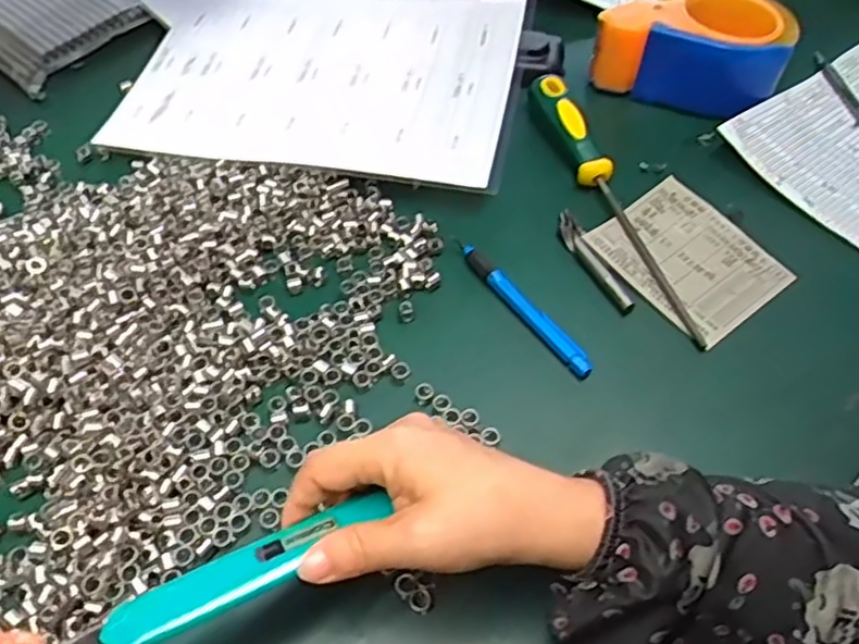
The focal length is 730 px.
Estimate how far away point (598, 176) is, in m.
0.476
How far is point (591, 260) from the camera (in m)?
0.466
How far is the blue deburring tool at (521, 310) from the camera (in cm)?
44.5
